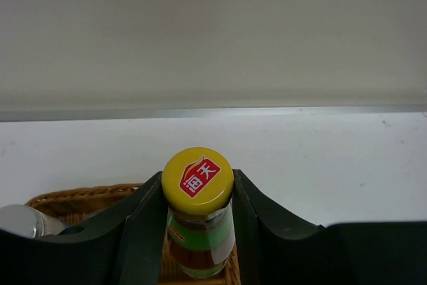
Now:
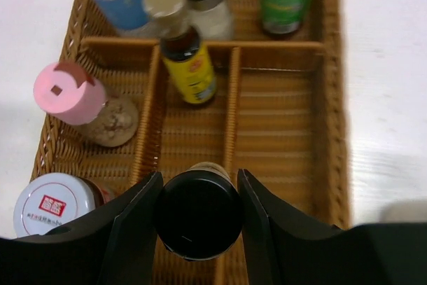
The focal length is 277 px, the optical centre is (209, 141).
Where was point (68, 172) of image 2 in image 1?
out of view
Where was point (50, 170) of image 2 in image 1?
out of view
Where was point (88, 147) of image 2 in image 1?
out of view
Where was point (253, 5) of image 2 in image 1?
hidden
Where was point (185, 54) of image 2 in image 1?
out of view
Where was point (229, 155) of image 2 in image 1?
out of view
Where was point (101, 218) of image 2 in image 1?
on the gripper
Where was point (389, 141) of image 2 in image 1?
out of view
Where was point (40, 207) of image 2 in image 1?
out of view
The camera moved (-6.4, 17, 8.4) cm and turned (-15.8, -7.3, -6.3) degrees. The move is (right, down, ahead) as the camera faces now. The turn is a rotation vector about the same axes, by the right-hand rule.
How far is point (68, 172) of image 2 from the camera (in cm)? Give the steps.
In image 1: out of view, so can't triangulate
Depth ≈ 30.3 cm
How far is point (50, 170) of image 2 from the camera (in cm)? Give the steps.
In image 1: out of view, so can't triangulate
Depth ≈ 27.5 cm
